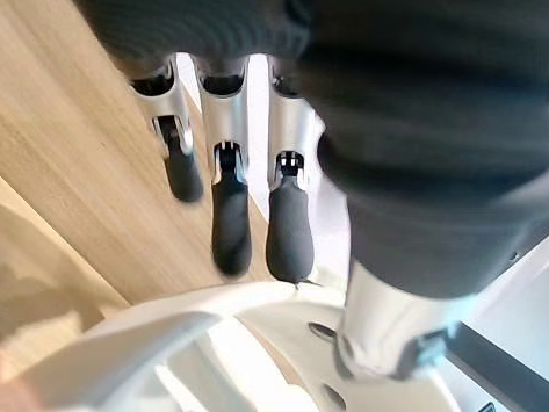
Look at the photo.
The surface at <64, 108> sits 9.0 centimetres from the camera.
As the crow flies, the surface at <57, 376> to the surface at <225, 1> is 7.0 centimetres.
The surface at <370, 253> lies at roughly 5.7 centimetres from the camera.
Between the surface at <19, 143> and the surface at <225, 1>, the one that comes first in depth is the surface at <225, 1>.
